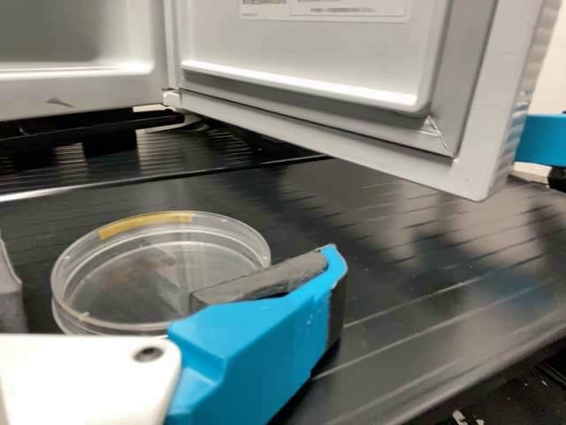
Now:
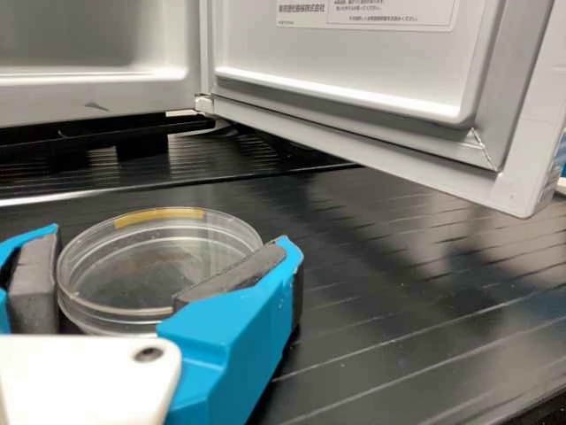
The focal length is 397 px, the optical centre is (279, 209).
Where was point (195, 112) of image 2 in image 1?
[163, 106]
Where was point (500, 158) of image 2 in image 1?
[456, 144]
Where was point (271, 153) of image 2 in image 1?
[243, 147]
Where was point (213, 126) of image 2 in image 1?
[182, 120]
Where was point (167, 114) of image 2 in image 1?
[134, 109]
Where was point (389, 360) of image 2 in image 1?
[353, 340]
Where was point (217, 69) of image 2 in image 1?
[183, 63]
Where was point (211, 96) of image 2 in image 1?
[179, 91]
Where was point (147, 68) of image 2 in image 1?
[112, 63]
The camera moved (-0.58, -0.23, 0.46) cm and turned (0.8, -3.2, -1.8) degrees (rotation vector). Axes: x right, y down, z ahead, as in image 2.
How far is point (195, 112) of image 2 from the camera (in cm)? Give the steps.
Same point in image 1: (163, 106)
Lens distortion: small
Without the rotation = (163, 106) rotated by (-0.8, 3.2, 1.8) degrees = (190, 110)
Parallax in x = 190 - 195 = -5 px, too small to triangulate
Estimated depth ≈ 45.5 cm
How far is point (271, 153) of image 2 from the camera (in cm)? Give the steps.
Same point in image 1: (243, 147)
Lens distortion: small
Without the rotation = (243, 147) rotated by (-0.8, 3.2, 1.8) degrees = (267, 152)
Parallax in x = 267 - 271 = -4 px, too small to triangulate
Estimated depth ≈ 43.3 cm
